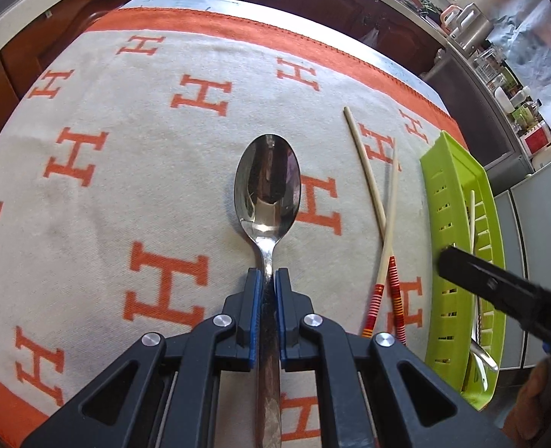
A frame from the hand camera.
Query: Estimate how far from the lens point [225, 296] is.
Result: 12.4 cm
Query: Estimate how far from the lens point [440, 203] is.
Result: 19.2 cm
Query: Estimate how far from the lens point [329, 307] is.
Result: 14.1 cm
